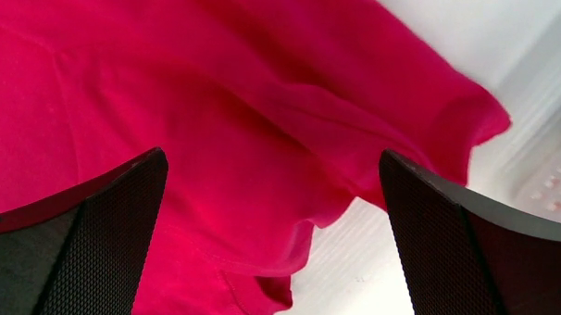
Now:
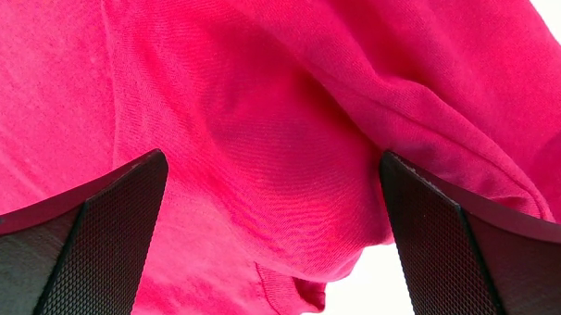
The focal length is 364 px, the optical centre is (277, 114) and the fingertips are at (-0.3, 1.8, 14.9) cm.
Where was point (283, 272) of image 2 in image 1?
[248, 273]
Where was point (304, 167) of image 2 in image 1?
[247, 175]
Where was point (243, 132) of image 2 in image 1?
[189, 154]
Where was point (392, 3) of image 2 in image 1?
[282, 27]
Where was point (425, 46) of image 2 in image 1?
[315, 56]
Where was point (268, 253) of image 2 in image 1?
[231, 256]
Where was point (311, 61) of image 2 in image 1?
[232, 83]
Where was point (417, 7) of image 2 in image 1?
[301, 27]
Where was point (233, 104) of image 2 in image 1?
[176, 131]
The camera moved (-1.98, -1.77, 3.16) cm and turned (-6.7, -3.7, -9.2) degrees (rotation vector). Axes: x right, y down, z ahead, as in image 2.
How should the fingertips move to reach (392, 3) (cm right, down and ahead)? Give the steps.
Match in image 1: (282, 27)
Lens distortion: small
Corrected for the turn = (282, 27) rotated by (6.7, 3.7, 9.2) degrees = (324, -16)
Shift in x = 324 − 392 = -68 px
Pixels from centre = 324 − 277 = 47 px
Depth = (focal length × move right − pixels from centre × move ahead) ÷ shift = (364 × (-1.98) − 47 × 3.16) ÷ (-68) = (-720.72 − 148.52) ÷ (-68) = -869.24 ÷ (-68) = 12.8 cm
Right of the camera = (x − centre x) × depth ÷ focal length = (392 − 277) × 12.8 ÷ 364 = 4.0 cm
Down from the camera = (y − centre y) × depth ÷ focal length = (3 − 114) × 12.8 ÷ 364 = -3.9 cm
From the fingertips = (right, down, depth) − fingertips = (4.0, -3.9, 12.8) − (-0.3, 1.8, 14.9) = (4.3, -5.7, -2.1) cm
Is that point where the fingertips would close? no
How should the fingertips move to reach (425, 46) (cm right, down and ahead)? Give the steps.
Match in image 1: (315, 56)
Lens distortion: small
Corrected for the turn = (315, 56) rotated by (6.7, 3.7, 9.2) degrees = (353, 20)
Shift in x = 353 − 425 = -72 px
Pixels from centre = 353 − 277 = 76 px
Depth = (focal length × move right − pixels from centre × move ahead) ÷ shift = (364 × (-1.98) − 76 × 3.16) ÷ (-72) = (-720.72 − 240.16) ÷ (-72) = -960.88 ÷ (-72) = 13.3 cm
Right of the camera = (x − centre x) × depth ÷ focal length = (425 − 277) × 13.3 ÷ 364 = 5.4 cm
Down from the camera = (y − centre y) × depth ÷ focal length = (46 − 114) × 13.3 ÷ 364 = -2.5 cm
From the fingertips = (right, down, depth) − fingertips = (5.4, -2.5, 13.3) − (-0.3, 1.8, 14.9) = (5.7, -4.3, -1.6) cm
Is that point where the fingertips would close? no
